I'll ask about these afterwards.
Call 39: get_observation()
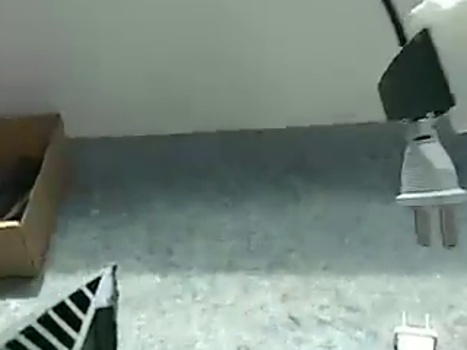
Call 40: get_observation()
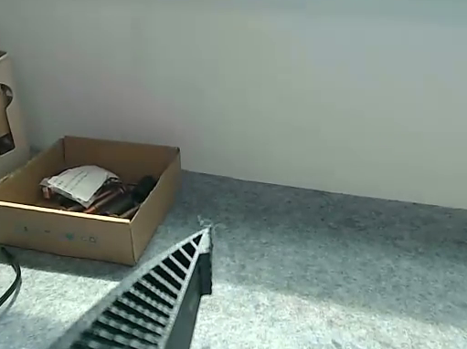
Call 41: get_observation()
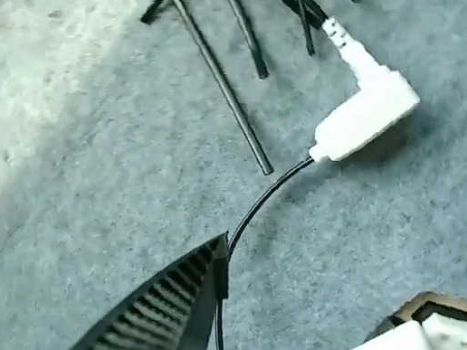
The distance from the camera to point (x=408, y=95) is 18.0 cm.
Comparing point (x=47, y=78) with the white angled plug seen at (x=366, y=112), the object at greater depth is point (x=47, y=78).
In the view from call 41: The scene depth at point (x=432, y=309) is 20.4 cm.
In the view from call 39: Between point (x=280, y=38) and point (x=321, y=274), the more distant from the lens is point (x=280, y=38).
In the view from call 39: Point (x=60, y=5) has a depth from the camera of 53.0 cm.
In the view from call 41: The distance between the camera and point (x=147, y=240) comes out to 24.7 cm.
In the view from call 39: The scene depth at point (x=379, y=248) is 46.3 cm.
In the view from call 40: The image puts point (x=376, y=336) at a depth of 31.4 cm.
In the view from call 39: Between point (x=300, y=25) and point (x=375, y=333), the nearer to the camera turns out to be point (x=375, y=333).
